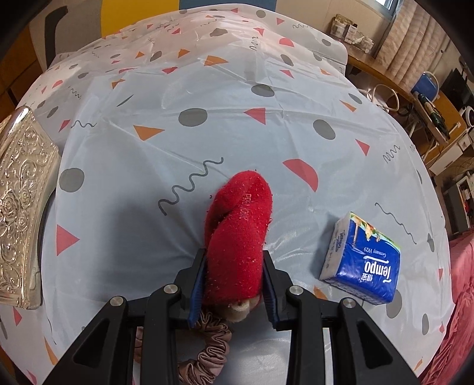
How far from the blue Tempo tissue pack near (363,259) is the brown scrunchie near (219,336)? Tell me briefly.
11.0 centimetres
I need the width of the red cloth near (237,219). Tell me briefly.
I'd put it at 3.7 centimetres.
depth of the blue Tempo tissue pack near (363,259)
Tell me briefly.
10.1 centimetres, roughly.
